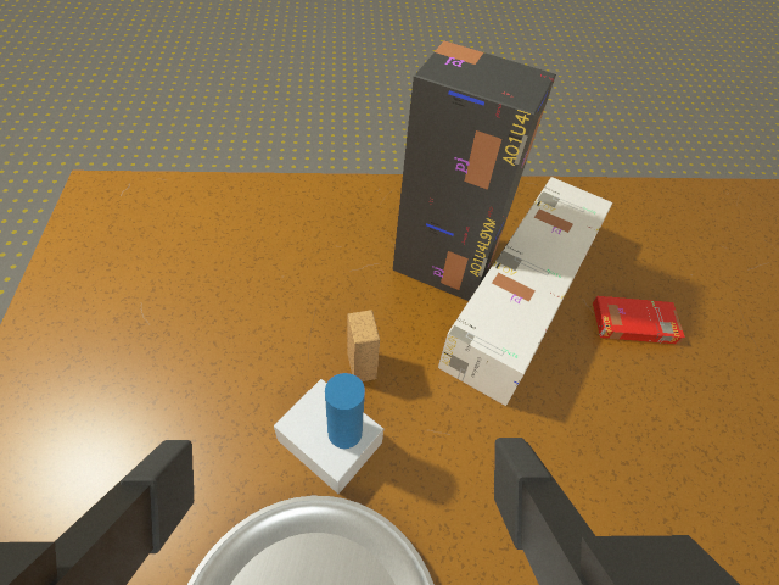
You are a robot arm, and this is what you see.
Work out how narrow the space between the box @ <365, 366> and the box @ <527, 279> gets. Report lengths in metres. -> about 0.052 m
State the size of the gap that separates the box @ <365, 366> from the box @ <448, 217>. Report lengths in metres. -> about 0.088 m
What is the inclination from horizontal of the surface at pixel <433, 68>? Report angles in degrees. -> about 0 degrees
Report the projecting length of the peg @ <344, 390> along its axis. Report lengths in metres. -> about 0.064 m
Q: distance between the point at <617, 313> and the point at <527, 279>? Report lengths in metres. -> about 0.102 m
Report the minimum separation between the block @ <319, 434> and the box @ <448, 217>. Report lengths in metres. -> about 0.140 m
